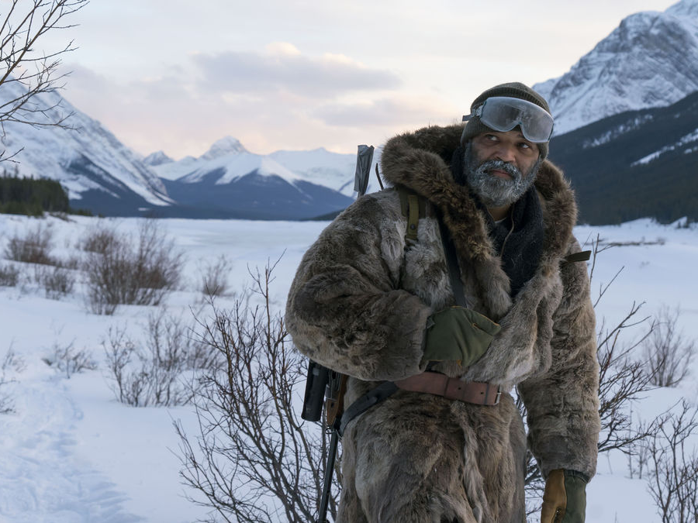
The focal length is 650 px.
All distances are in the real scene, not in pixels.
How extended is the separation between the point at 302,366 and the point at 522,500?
2.51m

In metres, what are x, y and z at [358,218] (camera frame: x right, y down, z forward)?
(0.03, -0.14, 2.08)

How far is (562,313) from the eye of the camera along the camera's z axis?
2330mm

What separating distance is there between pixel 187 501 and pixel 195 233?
59.3m

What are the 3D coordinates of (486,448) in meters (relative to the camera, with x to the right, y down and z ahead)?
(0.43, 0.59, 2.04)

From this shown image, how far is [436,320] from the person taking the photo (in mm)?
1923

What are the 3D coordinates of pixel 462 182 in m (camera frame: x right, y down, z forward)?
(0.41, -0.28, 2.33)

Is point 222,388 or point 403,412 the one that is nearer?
point 403,412

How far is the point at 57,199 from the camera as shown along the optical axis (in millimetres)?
65169

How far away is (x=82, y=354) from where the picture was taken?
8.62 m

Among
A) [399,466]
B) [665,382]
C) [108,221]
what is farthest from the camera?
[108,221]

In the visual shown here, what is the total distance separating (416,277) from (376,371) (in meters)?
0.34

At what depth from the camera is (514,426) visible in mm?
2223

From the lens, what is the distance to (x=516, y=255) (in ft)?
7.25

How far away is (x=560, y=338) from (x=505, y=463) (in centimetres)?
52

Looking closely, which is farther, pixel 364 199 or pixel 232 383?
pixel 232 383

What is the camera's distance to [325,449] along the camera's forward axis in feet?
11.5

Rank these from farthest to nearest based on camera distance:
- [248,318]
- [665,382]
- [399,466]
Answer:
[248,318], [665,382], [399,466]

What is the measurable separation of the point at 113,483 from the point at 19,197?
66.9 m

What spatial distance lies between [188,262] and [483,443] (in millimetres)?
29391

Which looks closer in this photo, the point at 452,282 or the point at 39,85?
the point at 452,282

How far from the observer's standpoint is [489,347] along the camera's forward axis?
2.06 meters

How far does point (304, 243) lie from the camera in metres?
47.1
